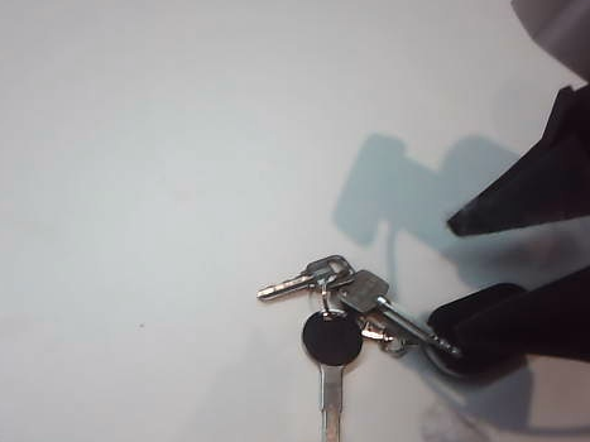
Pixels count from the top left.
- How far does the camera sit from the point at 195,234, in centimeters? Tell me briefly.
- 28.0cm or so.
- depth check: the point at 135,128 vs the point at 225,303, which is farther
Answer in a sentence.
- I think the point at 135,128.
- Can you tell how far the point at 12,418 is from the camera, in centimeters? Tell me briefly.
- Close to 21.8cm.
- What distance separates the point at 488,167 from the camera, in centimeters? Answer in a sentence.
- That's 35.1cm.
- Tell me if the point at 521,164 is beyond 14cm from the camera.
- yes
- Work out how far the point at 135,128 is from the point at 521,164. Answer in centimeters. Tell me briefly.
- approx 19.3cm
